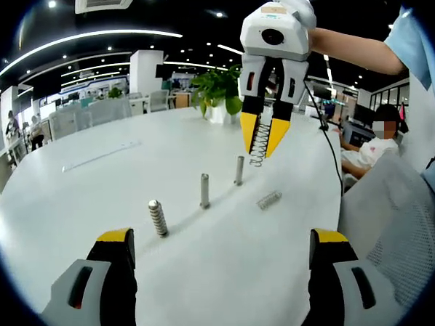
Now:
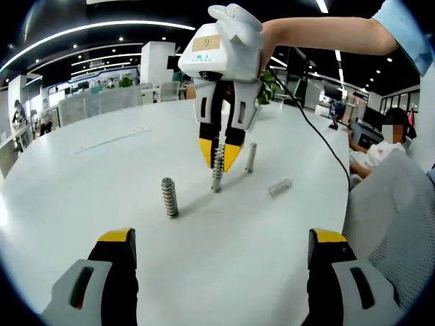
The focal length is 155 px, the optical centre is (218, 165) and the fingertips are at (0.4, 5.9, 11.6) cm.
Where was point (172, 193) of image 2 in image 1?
[160, 215]
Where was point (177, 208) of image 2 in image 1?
[167, 227]
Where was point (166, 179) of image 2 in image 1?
[153, 202]
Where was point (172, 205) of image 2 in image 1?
[160, 226]
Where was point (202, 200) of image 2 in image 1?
[191, 217]
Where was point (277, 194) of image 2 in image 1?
[267, 206]
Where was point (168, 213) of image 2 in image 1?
[158, 233]
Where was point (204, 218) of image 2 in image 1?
[195, 234]
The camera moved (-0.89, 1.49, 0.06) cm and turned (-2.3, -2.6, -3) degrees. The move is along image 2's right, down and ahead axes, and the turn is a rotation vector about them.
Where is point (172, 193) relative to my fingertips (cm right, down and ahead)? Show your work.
In image 1: (160, 215)
Lens distortion: too large to triangulate
Depth ≈ 17.1 cm
Right of the camera ≈ -5.3 cm
Down from the camera ≈ 3.3 cm
From the fingertips = (right, down, depth) - fingertips = (-5.3, 3.3, 17.1) - (0.4, 5.9, 11.6) = (-5.7, -2.6, 5.5) cm
Is that point where the fingertips would close? no
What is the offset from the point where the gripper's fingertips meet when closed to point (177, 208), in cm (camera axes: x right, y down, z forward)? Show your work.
In image 1: (167, 227)
Lens distortion: small
With the camera's turn undone = (167, 227) rotated by (2.3, 2.6, 3) degrees = (172, 217)
Shift in y = 217 - 208 = 9 px, too small to triangulate
Depth ≈ 19.2 cm
Right of the camera ≈ -5.3 cm
Down from the camera ≈ 5.6 cm
From the fingertips = (right, down, depth) - fingertips = (-5.3, 5.6, 19.2) - (0.4, 5.9, 11.6) = (-5.7, -0.3, 7.6) cm
Is that point where the fingertips would close? no
